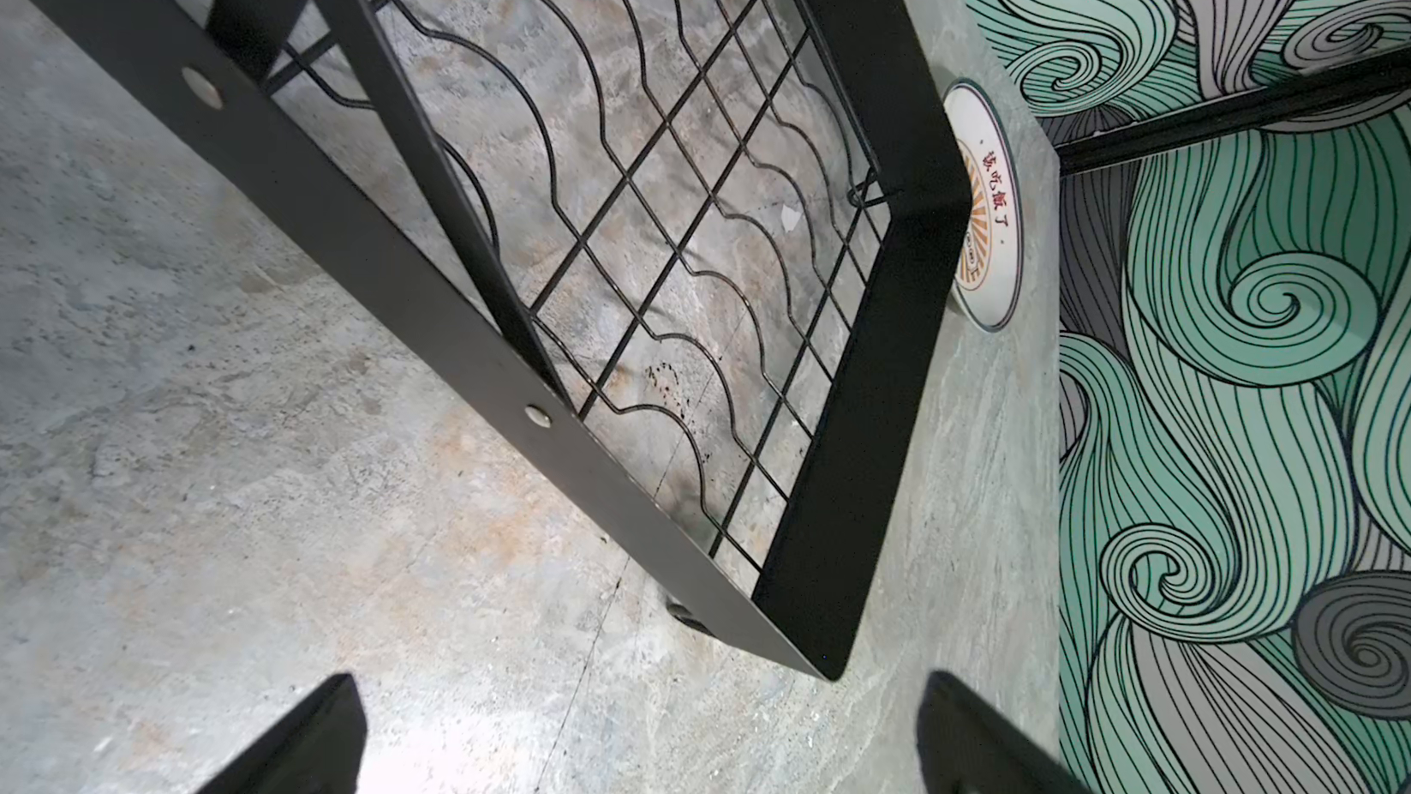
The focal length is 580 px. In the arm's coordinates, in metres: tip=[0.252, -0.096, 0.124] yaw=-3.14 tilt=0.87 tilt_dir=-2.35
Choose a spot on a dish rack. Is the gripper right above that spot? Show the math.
Dish rack: pixel (552, 71)
Spot straight below the gripper: (394, 571)
Gap right in the image ≈ 0.046 m
Gap up in the image ≈ 0.170 m
Image right, in the arm's axes = (cos(yaw), sin(yaw)) = (cos(-3.14), sin(-3.14)) = (-1.000, -0.002)
Image up, in the arm's axes = (-sin(yaw), cos(yaw)) = (0.002, -1.000)
Move = gap right · image right + gap up · image up = 0.046 · (-1.000, -0.002) + 0.170 · (0.002, -1.000) = (-0.046, -0.170) m
Target = tip + move = (0.252, -0.096) + (-0.046, -0.170) = (0.206, -0.266) m
Length of the move = √((-0.046)² + (-0.170)²) = 0.176 m
Lined up (within 0.02 m)? 0.176 ≥ 0.02, so no
